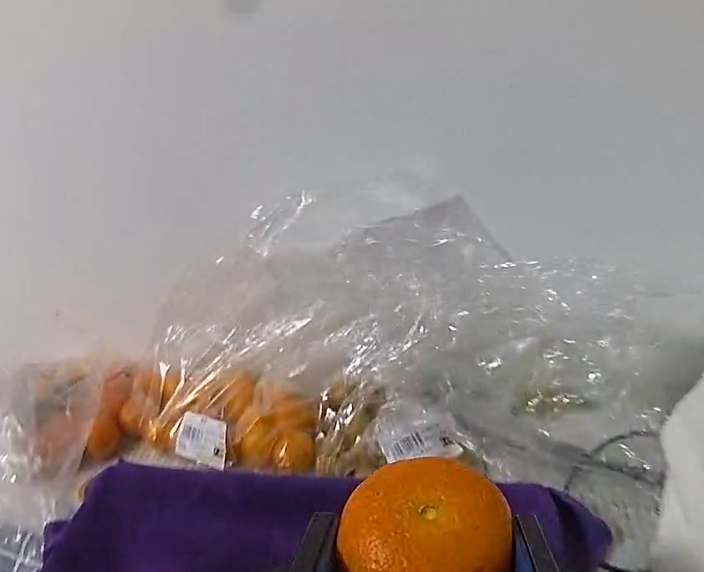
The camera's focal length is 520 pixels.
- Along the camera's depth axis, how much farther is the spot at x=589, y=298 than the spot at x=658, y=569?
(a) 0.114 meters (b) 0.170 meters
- a
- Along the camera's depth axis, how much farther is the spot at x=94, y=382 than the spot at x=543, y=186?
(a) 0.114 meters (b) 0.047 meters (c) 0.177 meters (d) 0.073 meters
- d
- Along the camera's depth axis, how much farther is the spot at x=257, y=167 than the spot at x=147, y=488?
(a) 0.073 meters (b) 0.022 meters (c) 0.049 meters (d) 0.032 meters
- a
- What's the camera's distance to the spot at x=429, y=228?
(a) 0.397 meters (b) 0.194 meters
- a
